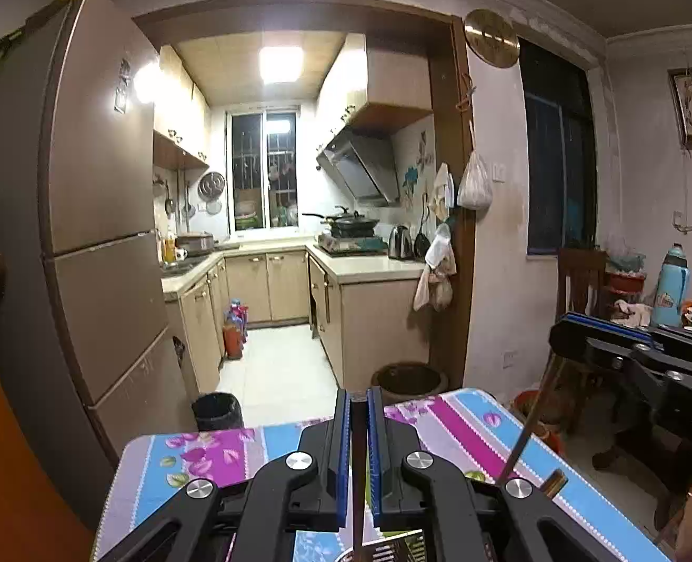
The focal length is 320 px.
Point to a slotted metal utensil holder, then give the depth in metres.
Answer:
(389, 558), 0.219 metres

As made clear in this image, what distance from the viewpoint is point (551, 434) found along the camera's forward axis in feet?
4.080

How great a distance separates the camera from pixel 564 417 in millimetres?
1363

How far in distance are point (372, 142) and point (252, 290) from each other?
172.1 centimetres

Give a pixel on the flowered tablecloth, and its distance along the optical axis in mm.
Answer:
(200,458), 469 mm

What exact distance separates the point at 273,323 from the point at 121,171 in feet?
8.158

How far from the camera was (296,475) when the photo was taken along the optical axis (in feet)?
0.229

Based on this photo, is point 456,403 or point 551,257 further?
point 551,257

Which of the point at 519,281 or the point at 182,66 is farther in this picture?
the point at 182,66

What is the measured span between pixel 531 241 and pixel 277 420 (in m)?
1.742

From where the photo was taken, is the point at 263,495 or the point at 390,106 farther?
the point at 390,106

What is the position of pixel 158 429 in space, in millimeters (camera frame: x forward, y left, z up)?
(832, 607, -457)

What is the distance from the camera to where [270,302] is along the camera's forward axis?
3058mm

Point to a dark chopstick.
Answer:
[355, 479]

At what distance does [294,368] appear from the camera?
232.3 cm

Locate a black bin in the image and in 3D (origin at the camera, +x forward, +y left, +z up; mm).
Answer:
[219, 411], at (1478, 659, -656)

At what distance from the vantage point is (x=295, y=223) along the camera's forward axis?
3.511 m

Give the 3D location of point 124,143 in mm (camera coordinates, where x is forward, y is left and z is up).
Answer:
(737, 654, 424)

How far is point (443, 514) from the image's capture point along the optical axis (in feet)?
0.179

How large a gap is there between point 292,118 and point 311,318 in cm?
217.8

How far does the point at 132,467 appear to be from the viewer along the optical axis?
0.418 metres
